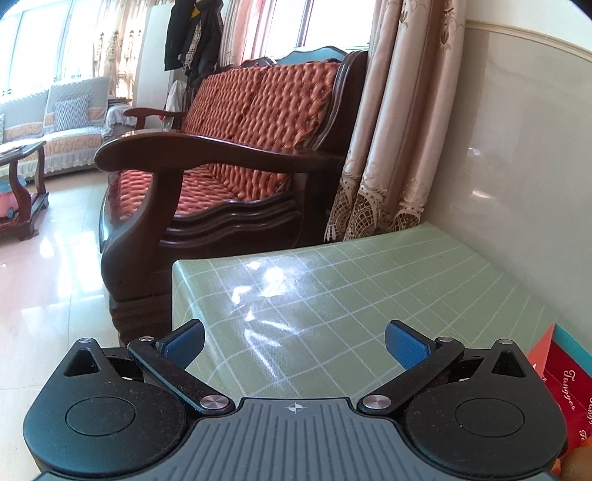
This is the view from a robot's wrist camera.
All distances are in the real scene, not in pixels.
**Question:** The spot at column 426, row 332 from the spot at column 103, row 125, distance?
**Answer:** Roughly 2.729 m

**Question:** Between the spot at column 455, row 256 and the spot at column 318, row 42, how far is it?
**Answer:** Roughly 1.145 m

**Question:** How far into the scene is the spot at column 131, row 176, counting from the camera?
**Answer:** Roughly 0.764 m

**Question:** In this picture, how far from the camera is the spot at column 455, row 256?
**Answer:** Roughly 0.448 m

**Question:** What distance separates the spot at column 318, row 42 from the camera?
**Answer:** Roughly 0.998 m

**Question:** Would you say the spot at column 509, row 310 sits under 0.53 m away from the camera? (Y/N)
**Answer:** Y

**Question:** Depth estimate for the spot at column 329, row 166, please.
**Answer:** Roughly 0.658 m

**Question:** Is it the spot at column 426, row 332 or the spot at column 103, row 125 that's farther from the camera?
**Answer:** The spot at column 103, row 125

